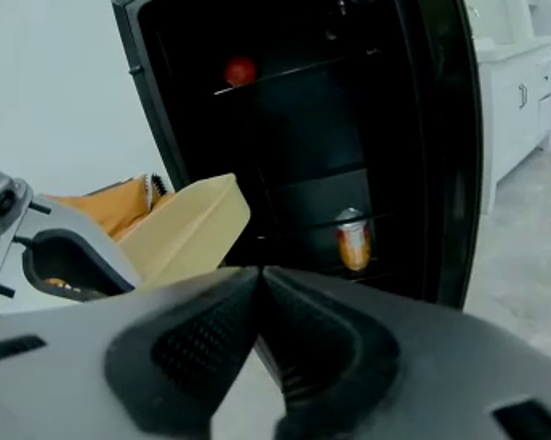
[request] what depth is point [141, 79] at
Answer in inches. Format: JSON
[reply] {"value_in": 9.8}
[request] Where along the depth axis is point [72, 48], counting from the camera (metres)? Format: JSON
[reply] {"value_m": 0.633}
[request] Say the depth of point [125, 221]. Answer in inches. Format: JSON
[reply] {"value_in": 33.3}
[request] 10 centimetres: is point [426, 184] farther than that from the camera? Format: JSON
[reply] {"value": true}
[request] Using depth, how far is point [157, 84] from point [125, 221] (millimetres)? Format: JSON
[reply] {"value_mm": 752}
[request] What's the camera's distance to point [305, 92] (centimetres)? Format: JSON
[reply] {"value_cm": 50.2}
